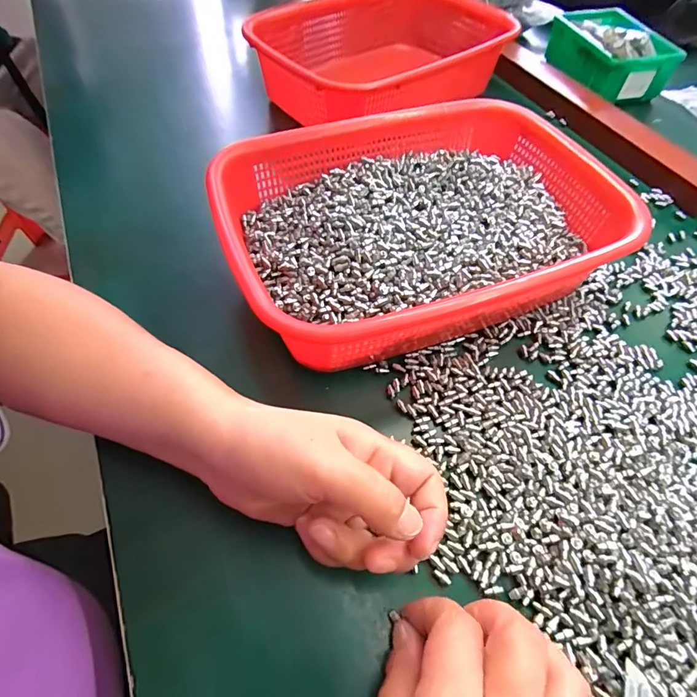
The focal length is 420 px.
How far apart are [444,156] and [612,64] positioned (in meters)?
0.29

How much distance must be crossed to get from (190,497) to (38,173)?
30.91 inches

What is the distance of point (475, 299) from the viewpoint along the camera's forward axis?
9.73 inches

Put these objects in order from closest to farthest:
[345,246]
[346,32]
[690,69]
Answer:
[345,246] < [346,32] < [690,69]

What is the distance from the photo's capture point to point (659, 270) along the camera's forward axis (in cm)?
36.1

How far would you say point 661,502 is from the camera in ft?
0.78

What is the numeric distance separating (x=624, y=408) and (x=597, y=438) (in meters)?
0.03

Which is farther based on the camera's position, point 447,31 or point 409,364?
point 447,31

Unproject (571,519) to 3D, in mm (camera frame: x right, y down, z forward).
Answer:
(123, 95, 234)

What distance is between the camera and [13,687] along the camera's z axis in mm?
181

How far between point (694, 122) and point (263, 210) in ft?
1.82

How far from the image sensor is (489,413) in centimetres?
28.1

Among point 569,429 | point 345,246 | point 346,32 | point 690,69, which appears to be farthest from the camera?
point 690,69

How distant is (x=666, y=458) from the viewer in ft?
0.86

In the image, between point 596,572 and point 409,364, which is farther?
point 409,364

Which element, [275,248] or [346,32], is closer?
[275,248]

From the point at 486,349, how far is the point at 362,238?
0.12 m

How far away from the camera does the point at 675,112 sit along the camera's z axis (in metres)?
0.54

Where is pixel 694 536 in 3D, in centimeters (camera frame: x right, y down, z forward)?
(18.7, 10.1, 22.8)

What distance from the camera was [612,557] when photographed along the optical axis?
0.22m

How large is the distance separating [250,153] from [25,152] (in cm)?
70.1

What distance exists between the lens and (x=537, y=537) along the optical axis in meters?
0.23

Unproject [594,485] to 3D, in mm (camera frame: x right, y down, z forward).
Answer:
(144, 80, 248)
